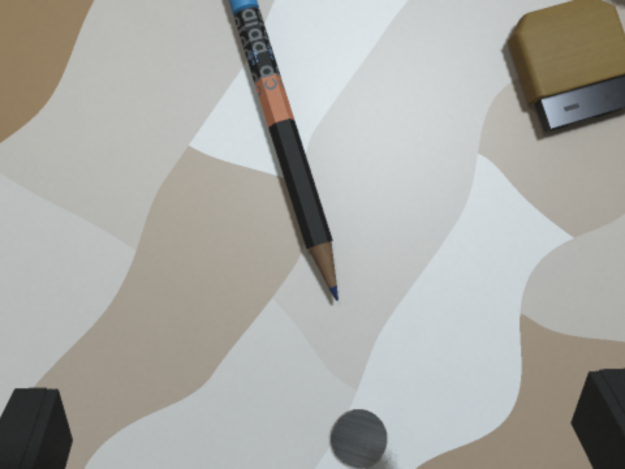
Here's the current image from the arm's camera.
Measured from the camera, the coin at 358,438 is 21.5 cm away.
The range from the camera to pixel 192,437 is 21.2 cm.
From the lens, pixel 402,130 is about 22.9 cm away.
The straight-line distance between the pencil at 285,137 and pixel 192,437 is 10.0 cm.
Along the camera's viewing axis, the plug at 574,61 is 22.7 cm out.
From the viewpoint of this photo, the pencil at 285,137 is 21.6 cm away.
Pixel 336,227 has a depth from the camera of 22.3 cm.
